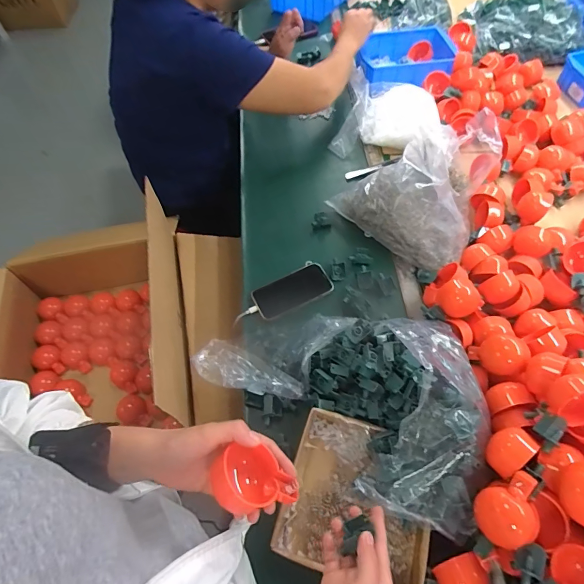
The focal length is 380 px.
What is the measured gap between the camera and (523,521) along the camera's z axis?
1.384ft

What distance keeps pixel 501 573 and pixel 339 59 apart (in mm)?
1009

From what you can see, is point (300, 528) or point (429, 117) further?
point (429, 117)

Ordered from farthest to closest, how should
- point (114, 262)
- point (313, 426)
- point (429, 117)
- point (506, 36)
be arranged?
point (506, 36)
point (114, 262)
point (429, 117)
point (313, 426)

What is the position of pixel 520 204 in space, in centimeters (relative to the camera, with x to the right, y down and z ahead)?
(45.5, -17.4, 75.3)

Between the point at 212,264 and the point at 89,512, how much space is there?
0.686 meters

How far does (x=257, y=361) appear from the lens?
2.042 ft

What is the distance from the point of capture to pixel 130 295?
37.93 inches

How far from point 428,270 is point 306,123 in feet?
1.728

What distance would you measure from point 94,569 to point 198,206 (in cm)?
90.9

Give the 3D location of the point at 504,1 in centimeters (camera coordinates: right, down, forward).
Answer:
(60.4, -82.5, 107.5)

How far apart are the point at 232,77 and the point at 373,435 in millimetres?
735

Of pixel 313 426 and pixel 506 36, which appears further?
pixel 506 36

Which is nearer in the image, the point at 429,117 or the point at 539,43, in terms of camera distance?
the point at 429,117

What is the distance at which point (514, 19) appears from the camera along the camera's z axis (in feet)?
3.360

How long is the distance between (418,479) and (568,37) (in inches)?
47.73

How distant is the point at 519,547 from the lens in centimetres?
42.8

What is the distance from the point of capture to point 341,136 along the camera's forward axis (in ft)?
2.963

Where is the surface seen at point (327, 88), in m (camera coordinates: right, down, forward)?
(0.075, -0.435, 0.811)

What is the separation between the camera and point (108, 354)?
88.2cm

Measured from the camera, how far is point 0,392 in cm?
39.4

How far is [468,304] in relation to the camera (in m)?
0.614

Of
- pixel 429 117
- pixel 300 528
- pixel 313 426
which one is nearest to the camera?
pixel 300 528
